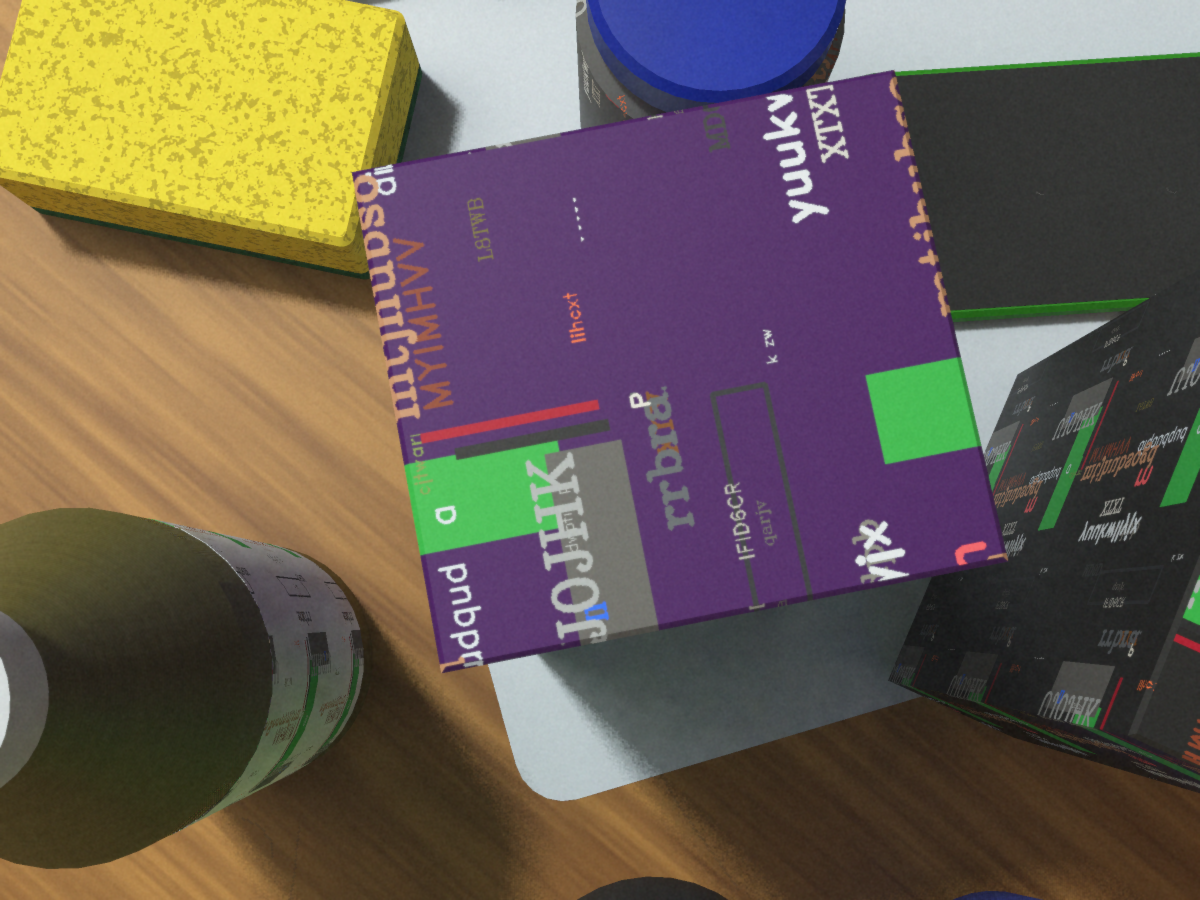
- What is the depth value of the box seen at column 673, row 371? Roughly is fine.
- Maybe 18 cm.
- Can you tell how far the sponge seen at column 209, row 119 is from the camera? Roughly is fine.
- 35 cm.
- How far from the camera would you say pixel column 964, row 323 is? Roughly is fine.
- It's roughly 39 cm from the lens.
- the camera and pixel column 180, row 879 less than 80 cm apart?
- Yes
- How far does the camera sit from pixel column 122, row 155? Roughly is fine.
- Around 35 cm.
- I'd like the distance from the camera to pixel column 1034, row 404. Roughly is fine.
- Roughly 35 cm from the viewpoint.
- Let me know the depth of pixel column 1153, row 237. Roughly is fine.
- Looks like 38 cm.
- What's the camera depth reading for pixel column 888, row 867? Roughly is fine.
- Pixel column 888, row 867 sits about 37 cm away.
